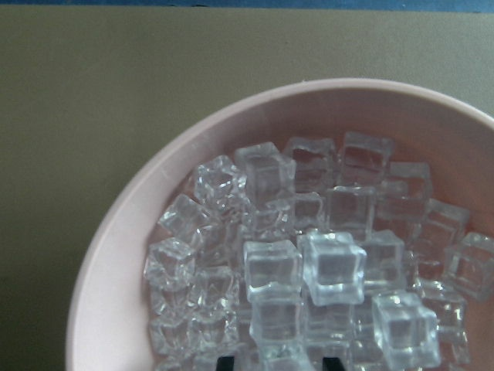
For a two-finger grasp, how wide is the ice @ (x=333, y=259)? Roughly is fine.
3 cm.
